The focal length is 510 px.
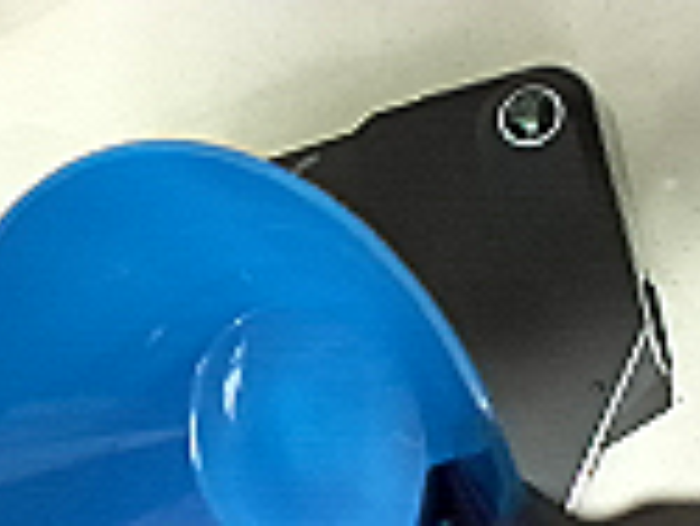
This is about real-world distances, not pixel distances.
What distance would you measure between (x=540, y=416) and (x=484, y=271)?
0.411 ft

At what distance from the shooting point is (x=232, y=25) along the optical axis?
3.134 feet

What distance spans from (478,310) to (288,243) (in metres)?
0.29

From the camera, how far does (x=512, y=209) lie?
1.382 ft

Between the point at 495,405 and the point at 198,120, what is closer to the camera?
the point at 495,405

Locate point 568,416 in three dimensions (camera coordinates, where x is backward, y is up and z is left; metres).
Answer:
(-0.376, -0.119, -0.168)

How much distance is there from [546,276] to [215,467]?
0.30m

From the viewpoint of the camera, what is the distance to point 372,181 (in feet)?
1.61

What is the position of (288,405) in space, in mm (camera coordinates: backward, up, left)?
(-187, -52, 22)

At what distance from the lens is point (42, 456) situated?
7.07 inches

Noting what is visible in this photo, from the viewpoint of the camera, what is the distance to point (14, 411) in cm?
17.8

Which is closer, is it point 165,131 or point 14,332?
point 14,332

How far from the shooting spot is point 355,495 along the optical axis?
0.561ft

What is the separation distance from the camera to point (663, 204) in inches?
23.98

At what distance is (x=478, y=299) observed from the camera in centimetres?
42.4

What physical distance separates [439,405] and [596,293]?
0.29m

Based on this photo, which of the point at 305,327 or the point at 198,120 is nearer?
the point at 305,327
